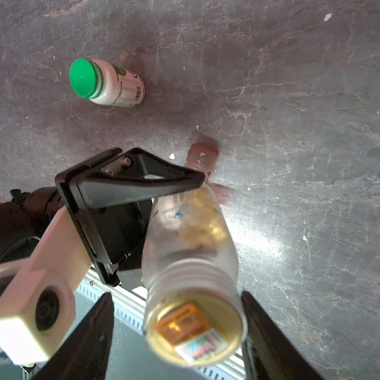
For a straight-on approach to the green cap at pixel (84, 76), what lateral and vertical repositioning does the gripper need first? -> left 10.0 cm, then up 8.0 cm
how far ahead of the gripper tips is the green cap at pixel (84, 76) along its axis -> 21.7 cm
